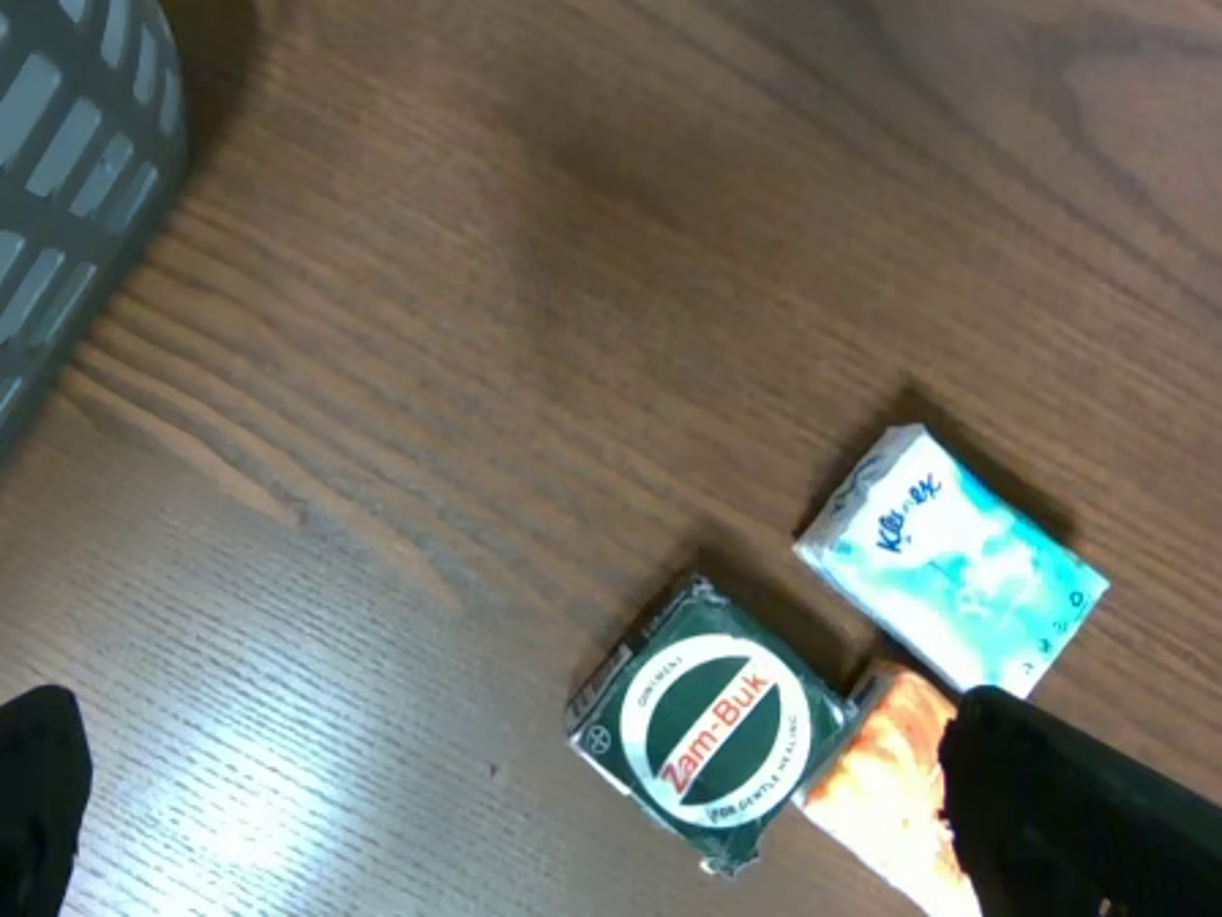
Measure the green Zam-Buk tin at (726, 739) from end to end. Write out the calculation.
True size ≈ 6.5 cm
Edge pixels: (621, 644), (789, 796)
Apparent size = √((789 - 621)² + (796 - 644)²) = 227 px
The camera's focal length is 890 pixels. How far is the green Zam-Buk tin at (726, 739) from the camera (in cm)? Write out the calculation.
Depth = focal length × true size / apparent size = 890 × 6.5 / 227 = 25.5 cm
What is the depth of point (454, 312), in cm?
28.8
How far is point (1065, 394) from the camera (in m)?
0.291
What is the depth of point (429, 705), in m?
0.284
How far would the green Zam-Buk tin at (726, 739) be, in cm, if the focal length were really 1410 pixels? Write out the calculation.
Depth = focal length × true size / apparent size = 1410 × 6.5 / 227 = 40.4 cm
